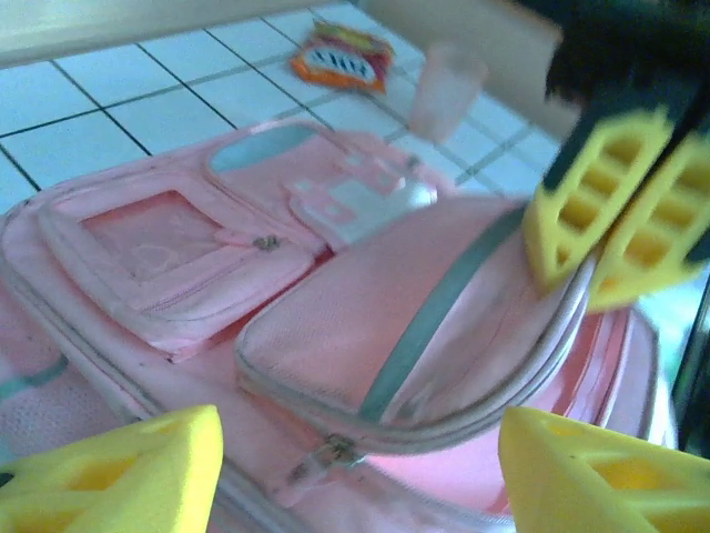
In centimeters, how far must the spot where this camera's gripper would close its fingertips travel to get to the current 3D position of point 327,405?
7.2

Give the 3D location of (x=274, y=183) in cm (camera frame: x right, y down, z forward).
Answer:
(-6.0, -6.5, 33.7)

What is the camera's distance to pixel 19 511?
0.190ft

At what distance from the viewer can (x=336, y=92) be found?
1.905 ft

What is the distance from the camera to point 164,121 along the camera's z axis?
18.21 inches

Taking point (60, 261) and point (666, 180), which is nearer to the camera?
point (666, 180)

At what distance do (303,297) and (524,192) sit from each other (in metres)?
0.429

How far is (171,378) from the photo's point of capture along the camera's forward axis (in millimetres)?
206

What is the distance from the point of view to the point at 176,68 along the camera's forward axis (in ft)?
1.725

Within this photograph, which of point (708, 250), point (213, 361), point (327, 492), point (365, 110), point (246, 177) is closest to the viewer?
point (708, 250)

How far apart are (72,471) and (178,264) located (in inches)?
7.92

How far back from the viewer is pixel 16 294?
243 mm

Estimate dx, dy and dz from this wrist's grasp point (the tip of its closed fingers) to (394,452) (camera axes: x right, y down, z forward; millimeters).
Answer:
(12, 25, 48)

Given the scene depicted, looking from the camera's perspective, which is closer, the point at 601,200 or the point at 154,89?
the point at 601,200

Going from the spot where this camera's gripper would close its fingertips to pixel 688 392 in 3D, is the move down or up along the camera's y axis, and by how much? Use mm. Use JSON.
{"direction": "down", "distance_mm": 81}

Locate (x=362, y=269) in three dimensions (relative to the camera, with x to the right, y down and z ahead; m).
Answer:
(0.005, 0.000, 0.217)

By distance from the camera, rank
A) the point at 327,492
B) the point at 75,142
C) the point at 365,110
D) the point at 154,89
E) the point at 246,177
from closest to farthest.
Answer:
the point at 327,492, the point at 246,177, the point at 75,142, the point at 154,89, the point at 365,110

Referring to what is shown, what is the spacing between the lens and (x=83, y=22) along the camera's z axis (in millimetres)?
504

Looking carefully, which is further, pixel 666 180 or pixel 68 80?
pixel 68 80

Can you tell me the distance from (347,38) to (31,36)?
1.239 ft

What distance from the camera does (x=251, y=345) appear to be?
19.3 centimetres

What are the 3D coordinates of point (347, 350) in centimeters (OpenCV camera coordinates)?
(-0.2, 3.3, 18.1)

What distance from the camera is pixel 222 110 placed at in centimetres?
49.8

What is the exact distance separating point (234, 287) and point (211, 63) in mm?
425

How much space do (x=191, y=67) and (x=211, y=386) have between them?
1.523 ft

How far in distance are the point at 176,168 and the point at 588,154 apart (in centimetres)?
28.5

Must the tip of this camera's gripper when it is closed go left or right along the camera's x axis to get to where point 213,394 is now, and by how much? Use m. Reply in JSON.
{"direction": "left", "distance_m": 0.066}
